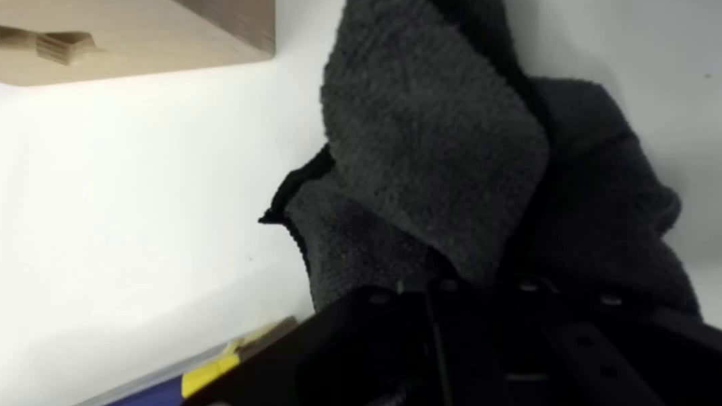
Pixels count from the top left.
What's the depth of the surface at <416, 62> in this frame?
I'd say 12.8 centimeters.

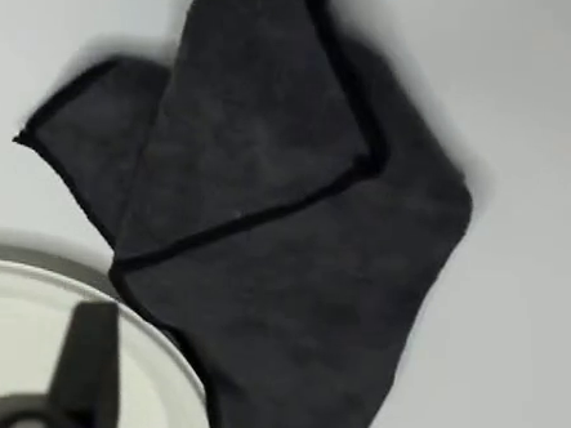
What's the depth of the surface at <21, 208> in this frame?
I'd say 42.5 centimeters.

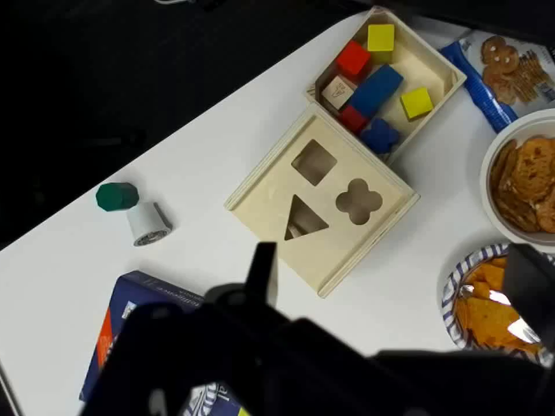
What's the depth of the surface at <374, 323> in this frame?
I'd say 54.1 centimeters.

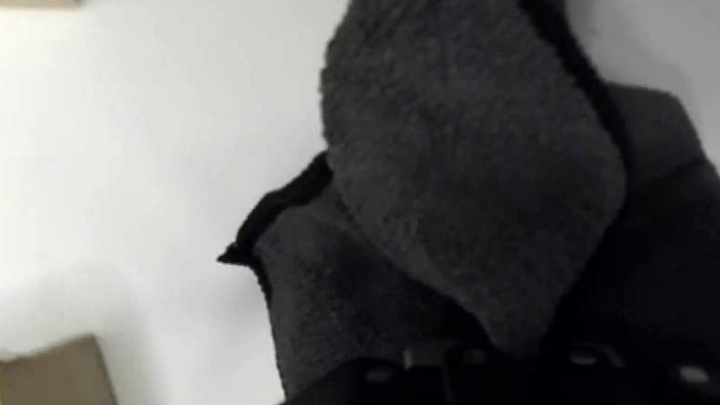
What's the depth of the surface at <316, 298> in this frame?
I'd say 15.4 centimeters.

